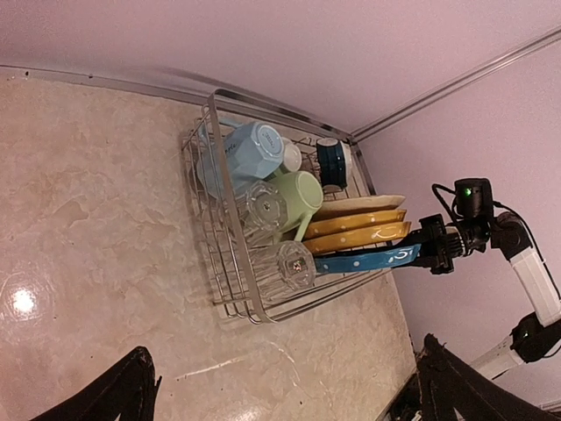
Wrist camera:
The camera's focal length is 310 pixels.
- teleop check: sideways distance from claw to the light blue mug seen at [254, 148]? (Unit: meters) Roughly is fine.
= 0.03 to the left
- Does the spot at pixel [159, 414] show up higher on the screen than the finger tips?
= no
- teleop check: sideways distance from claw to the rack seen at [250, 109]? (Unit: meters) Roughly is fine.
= 0.05 to the left
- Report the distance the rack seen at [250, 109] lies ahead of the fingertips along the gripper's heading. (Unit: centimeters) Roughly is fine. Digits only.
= 43
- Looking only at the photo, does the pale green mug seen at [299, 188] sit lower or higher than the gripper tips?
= higher
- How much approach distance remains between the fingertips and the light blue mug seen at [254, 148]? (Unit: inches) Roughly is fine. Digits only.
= 12
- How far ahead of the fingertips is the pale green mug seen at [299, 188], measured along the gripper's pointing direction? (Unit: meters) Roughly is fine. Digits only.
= 0.33
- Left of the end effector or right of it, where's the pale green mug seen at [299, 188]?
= right
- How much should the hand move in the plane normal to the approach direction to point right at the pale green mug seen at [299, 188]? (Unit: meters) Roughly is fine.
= 0.02 to the right; 0.07 down
